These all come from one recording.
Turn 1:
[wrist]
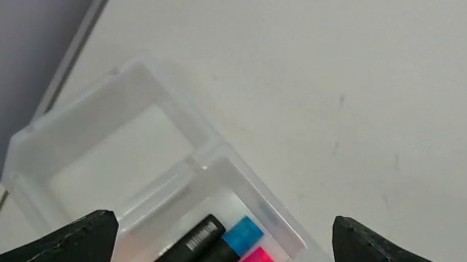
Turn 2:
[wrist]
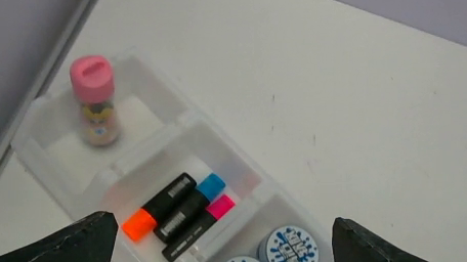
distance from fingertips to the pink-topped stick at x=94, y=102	322 mm
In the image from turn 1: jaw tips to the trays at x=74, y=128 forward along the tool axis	188 mm
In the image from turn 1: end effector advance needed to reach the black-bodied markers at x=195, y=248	104 mm
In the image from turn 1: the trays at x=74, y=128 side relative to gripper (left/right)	left
